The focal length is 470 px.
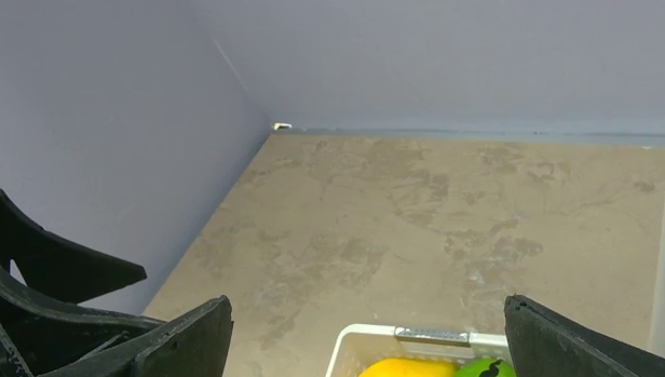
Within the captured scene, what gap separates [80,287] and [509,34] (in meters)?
0.562

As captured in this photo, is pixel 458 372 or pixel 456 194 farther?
pixel 456 194

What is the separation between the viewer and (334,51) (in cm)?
79.4

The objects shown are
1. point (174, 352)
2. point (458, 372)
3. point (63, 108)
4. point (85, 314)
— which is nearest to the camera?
point (174, 352)

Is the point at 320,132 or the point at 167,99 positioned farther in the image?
the point at 320,132

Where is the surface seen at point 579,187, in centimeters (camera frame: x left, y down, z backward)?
(-32.6, -0.2, -59.3)

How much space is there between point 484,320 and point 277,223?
0.402m

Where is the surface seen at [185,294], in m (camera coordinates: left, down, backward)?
(0.246, 0.179, -0.799)

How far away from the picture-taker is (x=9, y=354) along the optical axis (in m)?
0.256

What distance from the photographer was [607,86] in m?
0.595

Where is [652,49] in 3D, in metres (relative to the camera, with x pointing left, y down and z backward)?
(-0.379, -0.166, -0.530)

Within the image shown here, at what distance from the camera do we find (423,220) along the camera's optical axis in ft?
2.208

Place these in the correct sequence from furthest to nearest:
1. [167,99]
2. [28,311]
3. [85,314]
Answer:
[167,99]
[85,314]
[28,311]

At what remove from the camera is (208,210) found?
3.097ft

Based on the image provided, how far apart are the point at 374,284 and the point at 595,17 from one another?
0.431m

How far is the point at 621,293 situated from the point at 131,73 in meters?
0.784

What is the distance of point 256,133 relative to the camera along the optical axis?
103.1 centimetres

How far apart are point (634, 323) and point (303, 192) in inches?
21.46

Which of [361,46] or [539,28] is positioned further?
[361,46]

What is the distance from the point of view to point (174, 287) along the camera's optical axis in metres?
0.820

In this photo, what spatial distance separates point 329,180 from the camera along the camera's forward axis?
82.8 centimetres

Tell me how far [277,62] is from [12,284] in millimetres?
686

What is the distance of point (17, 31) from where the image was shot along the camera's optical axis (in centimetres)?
68.3
